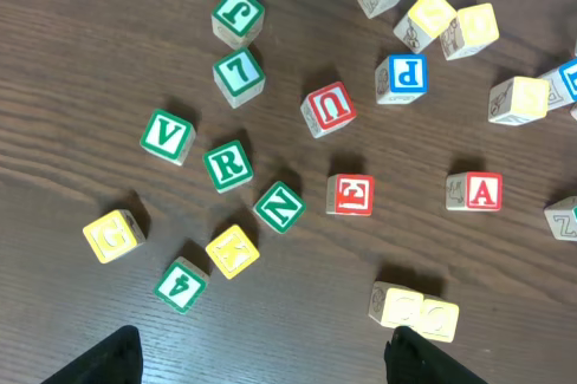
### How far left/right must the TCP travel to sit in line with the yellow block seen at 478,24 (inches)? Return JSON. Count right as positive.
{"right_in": 6.7}

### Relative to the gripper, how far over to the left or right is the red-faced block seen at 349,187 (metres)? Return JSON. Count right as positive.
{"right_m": 0.067}

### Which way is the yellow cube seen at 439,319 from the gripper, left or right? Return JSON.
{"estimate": "right"}

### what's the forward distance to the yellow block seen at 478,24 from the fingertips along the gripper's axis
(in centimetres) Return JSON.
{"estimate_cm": 26.6}

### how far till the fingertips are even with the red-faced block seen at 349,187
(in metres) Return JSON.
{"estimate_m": 0.201}

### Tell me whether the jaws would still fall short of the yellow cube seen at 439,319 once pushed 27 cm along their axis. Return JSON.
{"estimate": false}

